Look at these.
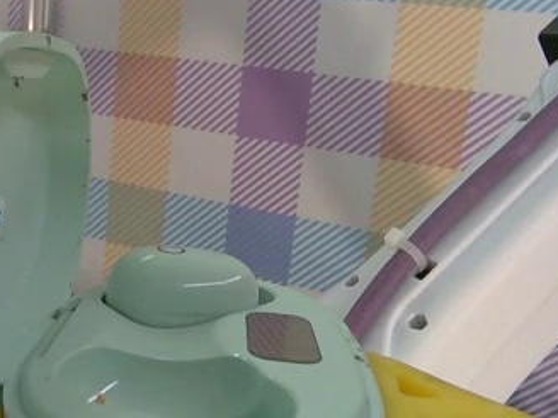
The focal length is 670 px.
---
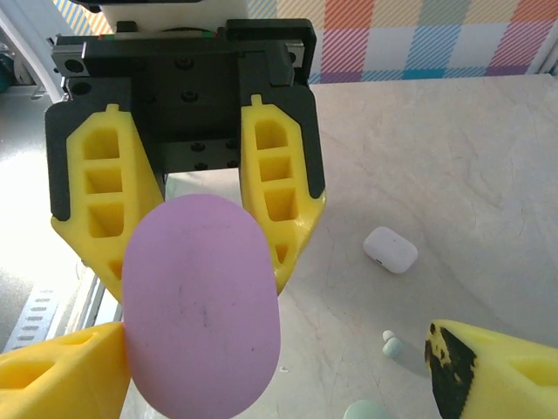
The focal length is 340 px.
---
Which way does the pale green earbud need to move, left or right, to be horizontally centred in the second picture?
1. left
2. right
1.
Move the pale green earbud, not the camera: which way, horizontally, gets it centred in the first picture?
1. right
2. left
1.
